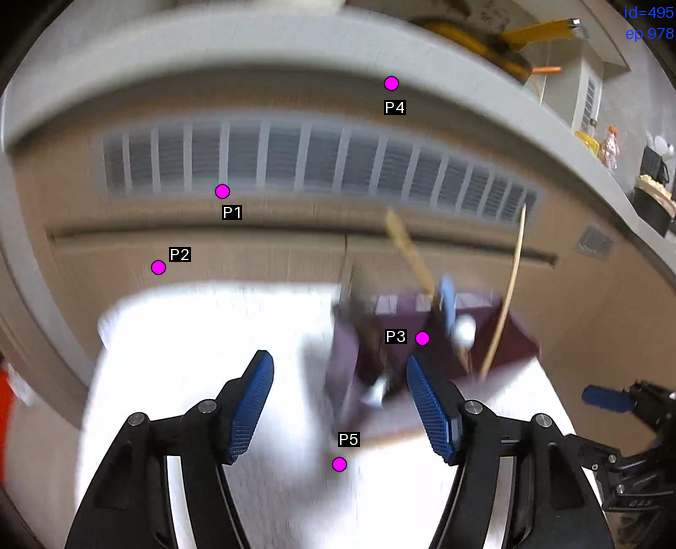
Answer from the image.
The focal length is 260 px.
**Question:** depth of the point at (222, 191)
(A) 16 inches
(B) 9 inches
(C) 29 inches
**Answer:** B

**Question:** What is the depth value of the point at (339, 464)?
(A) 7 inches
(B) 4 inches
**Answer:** A

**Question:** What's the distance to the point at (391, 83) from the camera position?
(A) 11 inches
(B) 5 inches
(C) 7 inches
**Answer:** C

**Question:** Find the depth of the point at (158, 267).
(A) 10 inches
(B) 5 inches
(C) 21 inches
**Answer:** A

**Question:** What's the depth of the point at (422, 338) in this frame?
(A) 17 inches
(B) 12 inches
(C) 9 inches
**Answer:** C

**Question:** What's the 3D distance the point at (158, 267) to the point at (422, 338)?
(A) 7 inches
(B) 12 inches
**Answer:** B

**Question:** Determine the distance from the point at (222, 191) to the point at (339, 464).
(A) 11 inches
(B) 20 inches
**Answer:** A

